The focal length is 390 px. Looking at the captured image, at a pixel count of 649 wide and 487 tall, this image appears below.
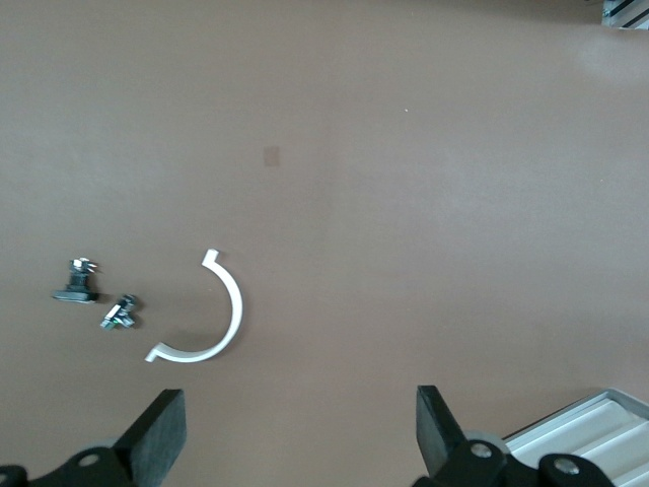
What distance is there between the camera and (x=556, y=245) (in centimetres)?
60.9

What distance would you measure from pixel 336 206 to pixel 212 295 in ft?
0.771

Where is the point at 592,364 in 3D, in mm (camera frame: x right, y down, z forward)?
(421, 185, 618)

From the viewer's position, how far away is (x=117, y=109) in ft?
1.935

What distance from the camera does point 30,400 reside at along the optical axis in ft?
2.000

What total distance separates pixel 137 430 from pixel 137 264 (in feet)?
1.767

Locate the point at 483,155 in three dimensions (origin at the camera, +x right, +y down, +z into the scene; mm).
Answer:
(239, -141, 601)

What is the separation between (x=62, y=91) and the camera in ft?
1.927

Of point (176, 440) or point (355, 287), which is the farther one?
point (355, 287)

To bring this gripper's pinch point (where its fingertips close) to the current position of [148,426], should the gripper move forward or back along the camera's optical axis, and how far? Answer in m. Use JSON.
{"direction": "back", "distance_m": 0.043}

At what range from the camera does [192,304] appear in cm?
60.7

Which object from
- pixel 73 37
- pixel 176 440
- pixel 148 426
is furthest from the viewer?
pixel 73 37

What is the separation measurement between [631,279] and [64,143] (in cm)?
90.3

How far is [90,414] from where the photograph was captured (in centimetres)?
61.2

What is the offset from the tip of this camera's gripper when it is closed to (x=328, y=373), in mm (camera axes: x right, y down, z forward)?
(11, 135, 450)

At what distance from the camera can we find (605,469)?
0.517 meters

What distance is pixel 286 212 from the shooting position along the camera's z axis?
0.602 metres

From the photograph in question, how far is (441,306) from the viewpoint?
611 millimetres

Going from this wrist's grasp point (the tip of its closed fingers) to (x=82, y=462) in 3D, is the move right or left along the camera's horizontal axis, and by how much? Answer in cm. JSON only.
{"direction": "left", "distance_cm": 5.4}

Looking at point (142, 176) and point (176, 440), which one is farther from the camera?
point (142, 176)

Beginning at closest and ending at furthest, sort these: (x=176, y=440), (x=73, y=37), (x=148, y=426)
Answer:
(x=148, y=426) → (x=176, y=440) → (x=73, y=37)

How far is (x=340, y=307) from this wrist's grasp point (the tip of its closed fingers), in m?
0.448

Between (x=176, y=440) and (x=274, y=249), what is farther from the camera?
(x=274, y=249)

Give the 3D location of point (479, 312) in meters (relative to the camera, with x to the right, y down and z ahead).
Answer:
(0.237, 0.102, 0.612)

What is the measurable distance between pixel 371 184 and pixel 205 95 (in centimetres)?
28.5

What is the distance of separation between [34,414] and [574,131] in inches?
37.32

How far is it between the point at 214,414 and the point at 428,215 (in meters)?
0.456
